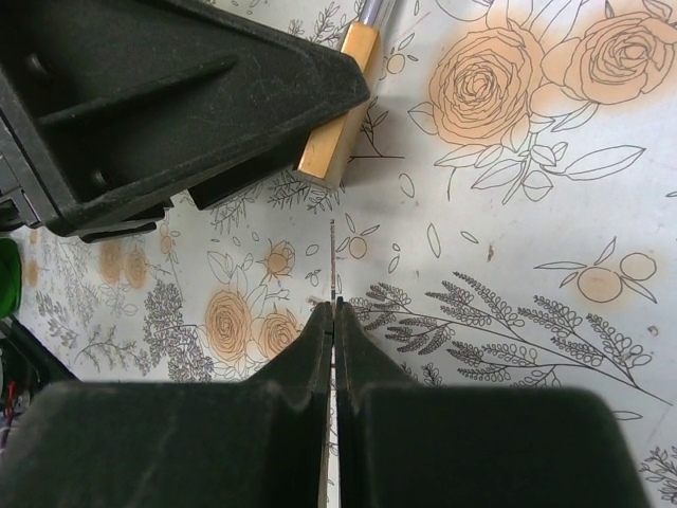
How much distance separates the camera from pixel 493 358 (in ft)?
0.468

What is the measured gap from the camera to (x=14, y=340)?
440 mm

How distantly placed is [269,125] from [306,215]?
8.6cm

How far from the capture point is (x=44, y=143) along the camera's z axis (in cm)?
9.1

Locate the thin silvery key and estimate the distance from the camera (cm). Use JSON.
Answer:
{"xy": [334, 260], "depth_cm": 18.5}

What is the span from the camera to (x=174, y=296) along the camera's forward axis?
0.263 metres

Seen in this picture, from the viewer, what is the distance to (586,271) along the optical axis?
12.6 centimetres

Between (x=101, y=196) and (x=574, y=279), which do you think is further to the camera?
(x=574, y=279)

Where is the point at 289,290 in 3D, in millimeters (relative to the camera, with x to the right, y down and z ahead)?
(-24, 15, 202)

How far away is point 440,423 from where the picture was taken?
1.28 inches

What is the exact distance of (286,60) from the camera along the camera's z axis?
0.109m

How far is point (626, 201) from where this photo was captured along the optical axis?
120 mm

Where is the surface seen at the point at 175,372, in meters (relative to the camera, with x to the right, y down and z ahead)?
(-0.104, 0.072, 0.262)

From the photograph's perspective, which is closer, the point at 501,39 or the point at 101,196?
the point at 101,196

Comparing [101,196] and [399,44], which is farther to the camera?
[399,44]

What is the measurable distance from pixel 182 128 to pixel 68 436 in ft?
0.302

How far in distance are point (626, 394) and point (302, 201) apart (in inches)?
5.65

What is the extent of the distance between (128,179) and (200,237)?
143 mm
